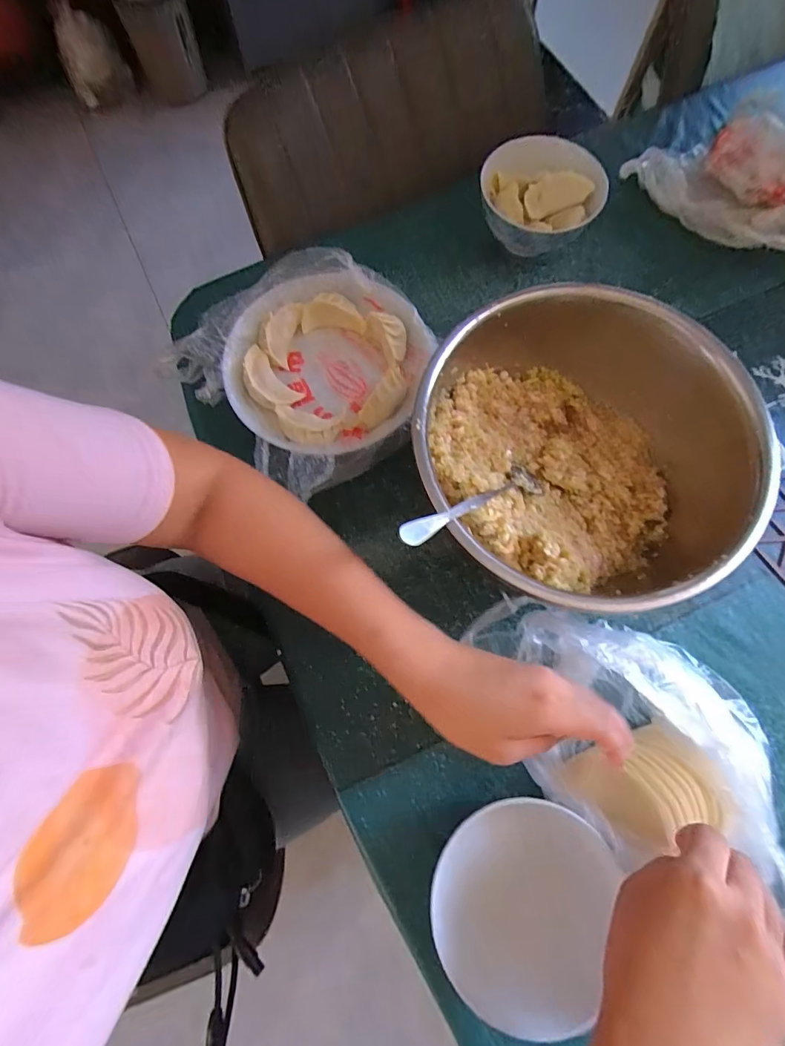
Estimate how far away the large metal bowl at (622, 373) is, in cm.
37.6
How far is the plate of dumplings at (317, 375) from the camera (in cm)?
43.8
